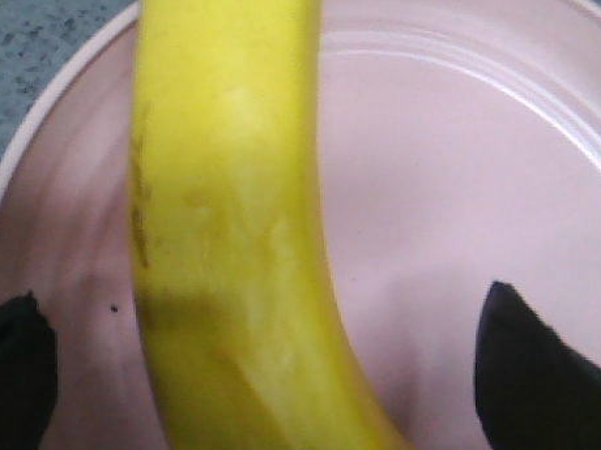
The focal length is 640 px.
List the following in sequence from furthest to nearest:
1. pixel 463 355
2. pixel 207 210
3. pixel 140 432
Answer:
pixel 463 355, pixel 140 432, pixel 207 210

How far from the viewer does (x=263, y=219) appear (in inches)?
4.40

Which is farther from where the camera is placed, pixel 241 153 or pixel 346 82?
pixel 346 82

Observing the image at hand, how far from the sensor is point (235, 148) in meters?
0.113

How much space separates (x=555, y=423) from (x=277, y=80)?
73 mm

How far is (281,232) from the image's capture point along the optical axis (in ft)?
0.368

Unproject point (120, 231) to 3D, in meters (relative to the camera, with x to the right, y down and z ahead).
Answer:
(-0.043, 0.002, 0.152)

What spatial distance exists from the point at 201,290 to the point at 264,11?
0.176 ft

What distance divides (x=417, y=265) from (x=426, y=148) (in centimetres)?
3.3

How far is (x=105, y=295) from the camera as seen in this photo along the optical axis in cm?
14.7

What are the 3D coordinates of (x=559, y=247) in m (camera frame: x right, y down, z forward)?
(0.069, 0.006, 0.173)

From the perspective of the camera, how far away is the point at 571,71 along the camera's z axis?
177mm

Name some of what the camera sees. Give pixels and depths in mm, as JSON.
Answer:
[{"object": "banana", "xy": [238, 277], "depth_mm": 110}, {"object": "plate", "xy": [481, 185], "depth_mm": 174}]

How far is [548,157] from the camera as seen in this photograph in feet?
0.583

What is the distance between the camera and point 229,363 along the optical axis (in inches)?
4.28

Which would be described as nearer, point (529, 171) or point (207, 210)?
point (207, 210)

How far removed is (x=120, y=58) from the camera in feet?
0.478

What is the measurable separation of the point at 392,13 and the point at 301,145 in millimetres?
72
